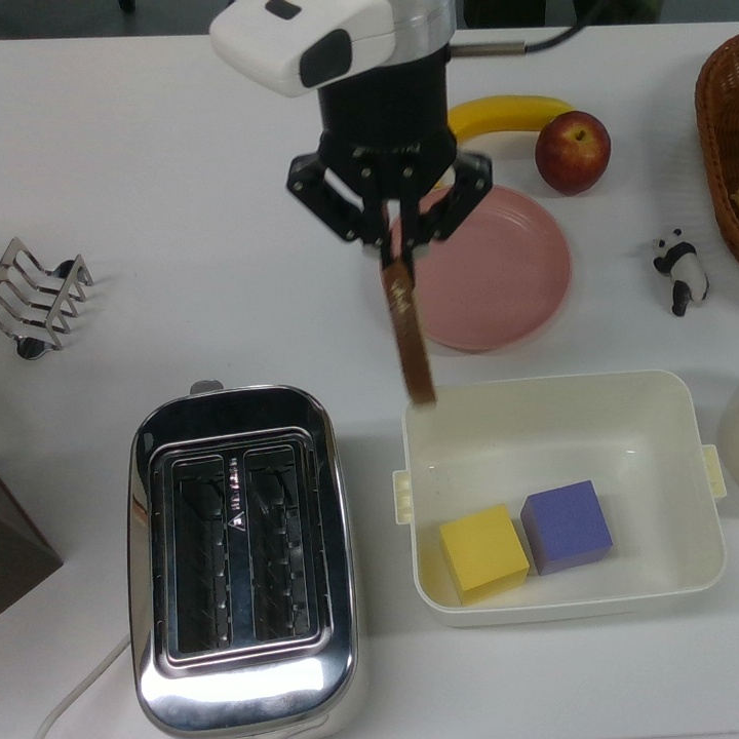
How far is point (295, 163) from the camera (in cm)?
57.6
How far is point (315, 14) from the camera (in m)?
0.444
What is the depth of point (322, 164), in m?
0.565
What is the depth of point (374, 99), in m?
0.496
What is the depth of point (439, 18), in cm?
47.4
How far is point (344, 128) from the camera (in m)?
0.516
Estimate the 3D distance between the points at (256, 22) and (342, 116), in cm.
7.5
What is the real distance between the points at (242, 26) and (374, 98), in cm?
7.8
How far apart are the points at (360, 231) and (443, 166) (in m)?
0.077
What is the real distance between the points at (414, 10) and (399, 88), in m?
0.045
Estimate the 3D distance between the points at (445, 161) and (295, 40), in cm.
13.9
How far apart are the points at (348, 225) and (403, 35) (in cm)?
15.2
